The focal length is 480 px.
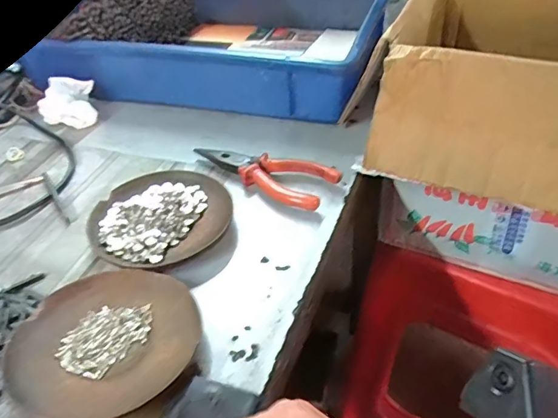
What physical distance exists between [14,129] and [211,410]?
429 mm

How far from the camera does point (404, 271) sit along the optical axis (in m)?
0.577

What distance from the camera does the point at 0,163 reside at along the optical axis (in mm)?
490

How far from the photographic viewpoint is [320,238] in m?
0.377

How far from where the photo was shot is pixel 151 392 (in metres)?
0.270

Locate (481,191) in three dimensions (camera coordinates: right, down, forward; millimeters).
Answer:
(163, -14, 385)

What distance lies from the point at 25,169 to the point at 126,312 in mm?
250

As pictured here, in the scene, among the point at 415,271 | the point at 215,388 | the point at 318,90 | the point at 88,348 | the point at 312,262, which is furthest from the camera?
the point at 415,271

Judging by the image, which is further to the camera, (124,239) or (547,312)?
(547,312)

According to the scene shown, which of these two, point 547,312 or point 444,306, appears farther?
point 444,306

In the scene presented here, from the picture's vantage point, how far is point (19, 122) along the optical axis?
546 mm

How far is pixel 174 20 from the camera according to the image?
0.690m

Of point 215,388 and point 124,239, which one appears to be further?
point 124,239

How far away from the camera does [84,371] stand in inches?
11.31

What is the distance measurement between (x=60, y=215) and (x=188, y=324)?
188 mm

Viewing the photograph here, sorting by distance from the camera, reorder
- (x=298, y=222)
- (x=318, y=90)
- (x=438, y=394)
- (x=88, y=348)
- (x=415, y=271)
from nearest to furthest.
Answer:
(x=88, y=348) → (x=298, y=222) → (x=318, y=90) → (x=415, y=271) → (x=438, y=394)

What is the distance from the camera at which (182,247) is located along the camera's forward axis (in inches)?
14.32

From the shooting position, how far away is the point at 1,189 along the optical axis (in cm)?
45.0

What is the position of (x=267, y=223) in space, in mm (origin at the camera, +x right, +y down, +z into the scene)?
(-10, 12, 404)

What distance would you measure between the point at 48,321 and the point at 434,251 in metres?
0.389

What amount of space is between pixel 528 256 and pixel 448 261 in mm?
84

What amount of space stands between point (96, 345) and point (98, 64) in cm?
36.6

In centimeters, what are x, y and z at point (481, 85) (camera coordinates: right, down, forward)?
(15.6, -9.5, 36.7)
